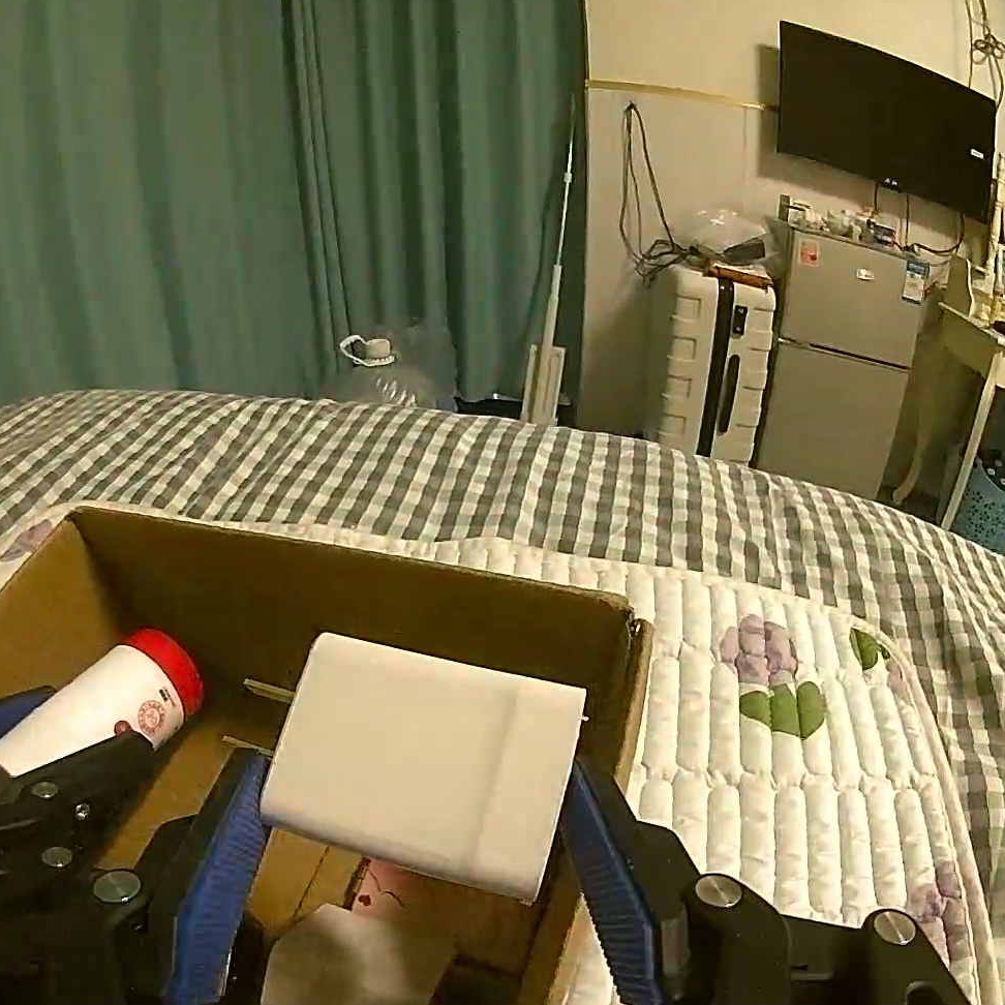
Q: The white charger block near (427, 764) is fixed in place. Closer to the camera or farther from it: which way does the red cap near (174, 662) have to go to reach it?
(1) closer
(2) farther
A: 1
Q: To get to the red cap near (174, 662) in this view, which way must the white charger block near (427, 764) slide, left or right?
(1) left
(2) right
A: 1
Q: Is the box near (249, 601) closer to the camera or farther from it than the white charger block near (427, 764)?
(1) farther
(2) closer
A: 1
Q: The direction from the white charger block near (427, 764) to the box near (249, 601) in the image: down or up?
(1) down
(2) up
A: 2
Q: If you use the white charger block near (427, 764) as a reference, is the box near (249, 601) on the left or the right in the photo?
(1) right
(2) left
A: 2
